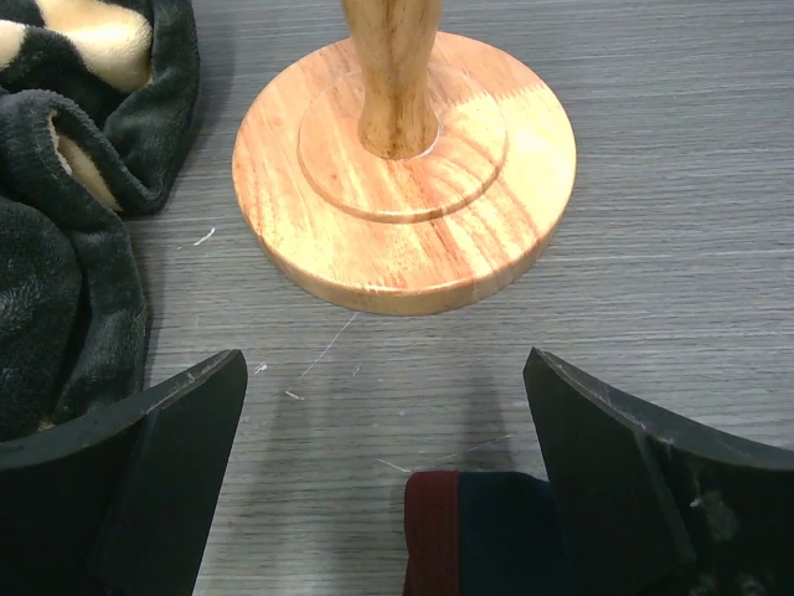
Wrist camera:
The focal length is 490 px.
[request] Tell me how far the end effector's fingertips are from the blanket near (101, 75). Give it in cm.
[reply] Approximately 18.5 cm.
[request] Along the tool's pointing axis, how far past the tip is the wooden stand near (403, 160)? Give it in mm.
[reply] Approximately 93 mm.
